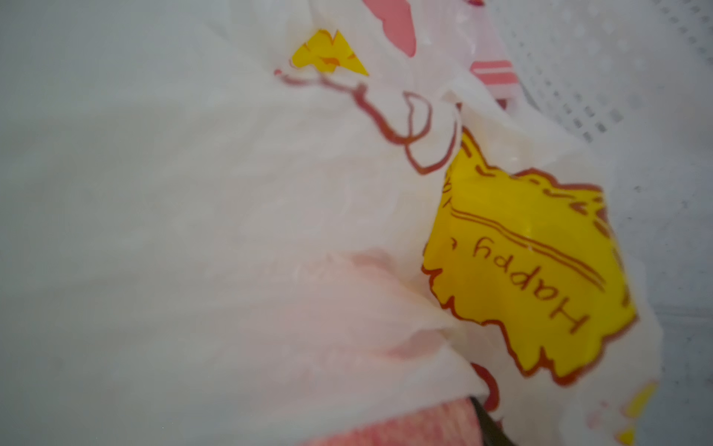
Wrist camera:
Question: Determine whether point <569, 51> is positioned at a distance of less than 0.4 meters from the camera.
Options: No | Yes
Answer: Yes

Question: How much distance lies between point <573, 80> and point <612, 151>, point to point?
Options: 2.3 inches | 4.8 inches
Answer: 2.3 inches

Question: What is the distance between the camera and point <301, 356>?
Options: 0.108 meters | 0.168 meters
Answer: 0.108 meters

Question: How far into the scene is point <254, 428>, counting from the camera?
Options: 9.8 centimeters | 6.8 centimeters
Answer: 9.8 centimeters

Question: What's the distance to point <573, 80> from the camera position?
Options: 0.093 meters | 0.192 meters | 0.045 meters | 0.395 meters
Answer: 0.192 meters

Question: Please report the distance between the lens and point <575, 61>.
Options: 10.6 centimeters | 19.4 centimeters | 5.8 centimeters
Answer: 19.4 centimeters

